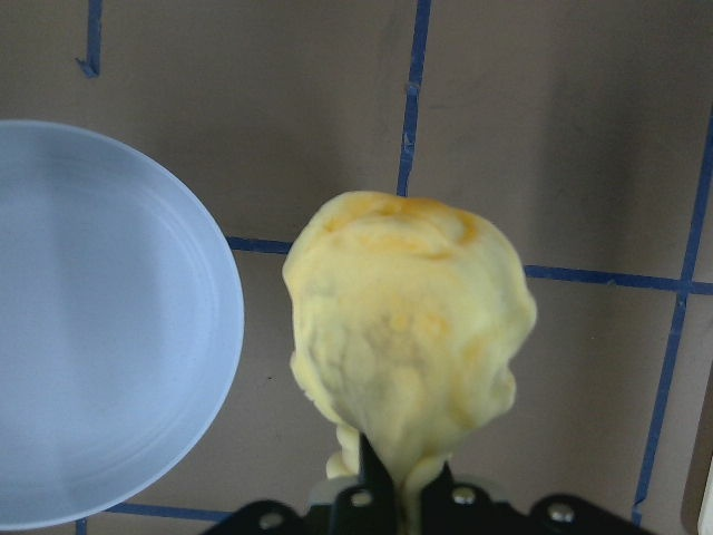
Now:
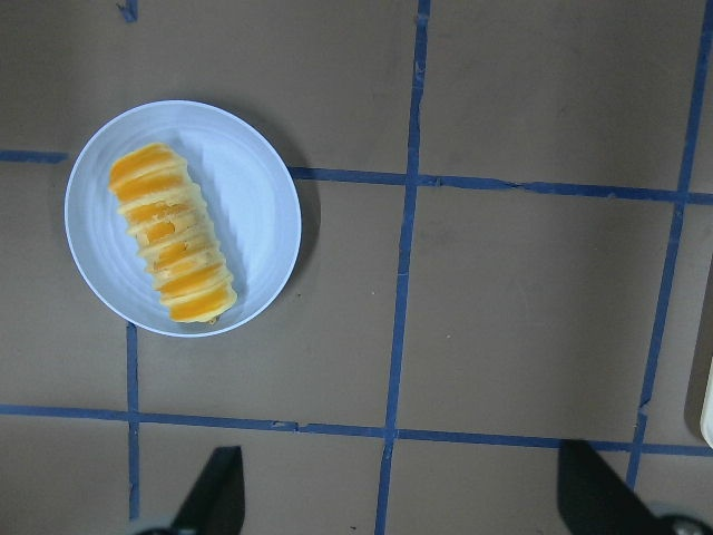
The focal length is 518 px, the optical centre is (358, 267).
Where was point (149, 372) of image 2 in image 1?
hidden
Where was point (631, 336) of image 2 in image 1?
[627, 431]
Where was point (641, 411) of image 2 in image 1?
[635, 510]
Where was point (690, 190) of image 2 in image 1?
[693, 279]
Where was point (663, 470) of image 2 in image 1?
out of view
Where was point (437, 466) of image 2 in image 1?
out of view
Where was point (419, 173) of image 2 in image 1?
hidden
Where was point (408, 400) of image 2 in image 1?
hidden
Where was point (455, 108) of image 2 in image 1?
[445, 184]
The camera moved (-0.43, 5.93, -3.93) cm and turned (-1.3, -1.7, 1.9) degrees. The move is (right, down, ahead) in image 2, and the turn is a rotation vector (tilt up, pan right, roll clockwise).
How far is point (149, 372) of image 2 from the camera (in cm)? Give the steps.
Match in image 1: hidden, so can't triangulate
Depth by eye ≈ 48.7 cm
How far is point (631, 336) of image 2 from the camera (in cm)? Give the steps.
Match in image 1: (627, 431)
Lens distortion: small
Without the rotation = (627, 431) rotated by (1.3, 1.7, -1.9) degrees = (650, 411)
Shift in y = 411 − 336 = 75 px
Pixels from centre = 411 − 267 = 144 px
Depth = (focal length × move down − pixels from centre × move ahead) / shift = (518 × 5.93 − 144 × (-3.93)) / 75 = (3071.74 − (-565.92)) / 75 = 3637.66 / 75 = 48.5 cm
